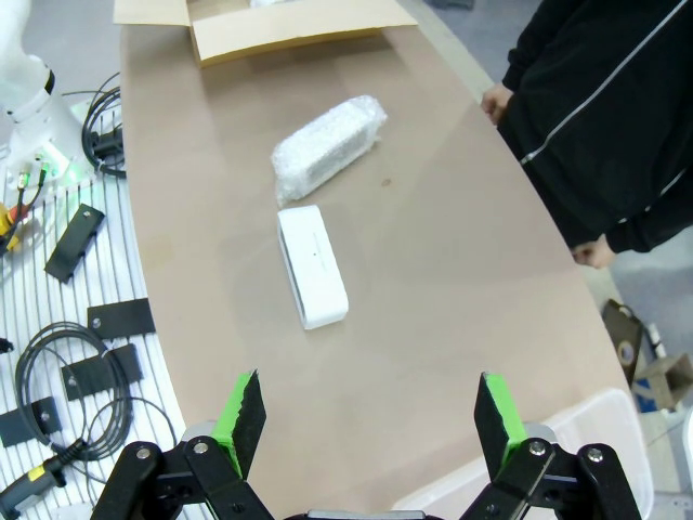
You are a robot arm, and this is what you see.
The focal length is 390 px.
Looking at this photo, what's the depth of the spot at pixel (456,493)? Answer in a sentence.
The camera sees the spot at pixel (456,493) at a depth of 41.6 centimeters.

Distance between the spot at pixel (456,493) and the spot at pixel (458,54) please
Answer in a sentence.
The straight-line distance between the spot at pixel (456,493) and the spot at pixel (458,54) is 219.2 centimeters.

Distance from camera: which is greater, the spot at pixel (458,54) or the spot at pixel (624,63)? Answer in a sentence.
Ranking the spot at pixel (458,54) and the spot at pixel (624,63) by depth, the farther comes out as the spot at pixel (458,54).

